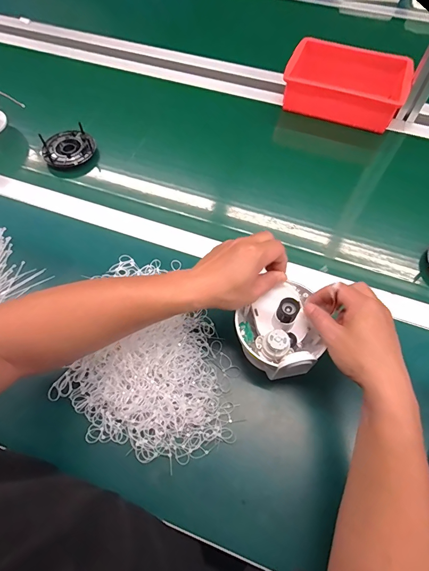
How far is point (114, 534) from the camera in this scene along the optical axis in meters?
0.293

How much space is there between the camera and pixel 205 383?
0.438 meters

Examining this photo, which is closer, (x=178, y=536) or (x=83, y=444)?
(x=178, y=536)

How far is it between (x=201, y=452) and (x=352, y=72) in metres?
0.812

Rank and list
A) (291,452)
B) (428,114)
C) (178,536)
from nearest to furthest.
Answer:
(178,536)
(291,452)
(428,114)

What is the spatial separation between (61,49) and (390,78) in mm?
878

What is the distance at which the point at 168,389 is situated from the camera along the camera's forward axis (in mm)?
428

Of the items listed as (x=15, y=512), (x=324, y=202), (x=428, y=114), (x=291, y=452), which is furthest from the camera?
(x=324, y=202)

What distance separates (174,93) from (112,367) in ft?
2.361

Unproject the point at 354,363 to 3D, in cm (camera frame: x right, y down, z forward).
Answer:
(13.9, 7.8, 33.4)

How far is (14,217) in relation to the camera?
0.586 metres

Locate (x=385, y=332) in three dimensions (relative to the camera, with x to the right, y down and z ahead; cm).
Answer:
(16.7, 4.6, 32.7)

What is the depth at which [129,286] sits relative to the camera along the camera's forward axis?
360mm

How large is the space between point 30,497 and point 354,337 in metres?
0.323

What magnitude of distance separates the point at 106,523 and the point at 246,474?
0.539 ft

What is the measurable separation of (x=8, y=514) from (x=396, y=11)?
54.50 inches

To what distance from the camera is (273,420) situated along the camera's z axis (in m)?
0.425

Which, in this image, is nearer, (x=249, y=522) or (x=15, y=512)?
(x=15, y=512)

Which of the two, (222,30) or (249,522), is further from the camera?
(222,30)

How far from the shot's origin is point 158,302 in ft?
1.181

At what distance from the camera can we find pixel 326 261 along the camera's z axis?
1.904ft

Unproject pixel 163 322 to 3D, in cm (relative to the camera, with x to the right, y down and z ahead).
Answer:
(-7.0, 5.2, 46.0)

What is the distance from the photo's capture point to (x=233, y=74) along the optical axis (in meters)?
0.861
